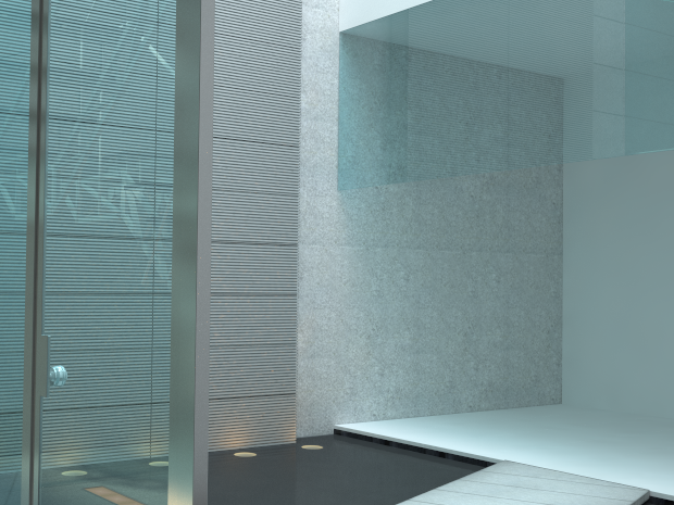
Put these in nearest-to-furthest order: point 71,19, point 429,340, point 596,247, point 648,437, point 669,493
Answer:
point 71,19, point 669,493, point 648,437, point 429,340, point 596,247

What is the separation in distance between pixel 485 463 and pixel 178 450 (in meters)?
3.88

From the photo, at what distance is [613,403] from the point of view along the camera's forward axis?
741 cm

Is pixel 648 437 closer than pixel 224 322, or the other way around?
pixel 224 322

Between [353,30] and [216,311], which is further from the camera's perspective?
[353,30]

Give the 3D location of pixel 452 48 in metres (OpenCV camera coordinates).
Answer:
(0.67, -1.19, 5.64)

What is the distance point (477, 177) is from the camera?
7289 mm

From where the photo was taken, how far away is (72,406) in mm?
2096

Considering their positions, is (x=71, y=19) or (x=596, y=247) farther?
(x=596, y=247)

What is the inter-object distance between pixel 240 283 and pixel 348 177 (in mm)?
1121

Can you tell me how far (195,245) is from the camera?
166 cm

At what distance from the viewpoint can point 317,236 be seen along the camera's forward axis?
638 centimetres

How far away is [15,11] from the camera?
2.49 meters

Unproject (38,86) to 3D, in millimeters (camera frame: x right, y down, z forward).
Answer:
(-720, -401, 2313)

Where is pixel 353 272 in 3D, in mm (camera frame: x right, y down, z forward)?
(114, 133, 6557)

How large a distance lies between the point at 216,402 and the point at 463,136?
2.12m

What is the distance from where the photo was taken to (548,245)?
25.4 feet

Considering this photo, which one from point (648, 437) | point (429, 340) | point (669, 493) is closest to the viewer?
point (669, 493)

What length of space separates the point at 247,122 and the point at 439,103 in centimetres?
116

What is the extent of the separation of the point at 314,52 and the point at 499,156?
1.70 meters

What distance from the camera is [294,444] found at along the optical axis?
19.6 ft

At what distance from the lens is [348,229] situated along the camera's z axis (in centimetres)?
654

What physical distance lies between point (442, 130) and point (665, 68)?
1.50 meters
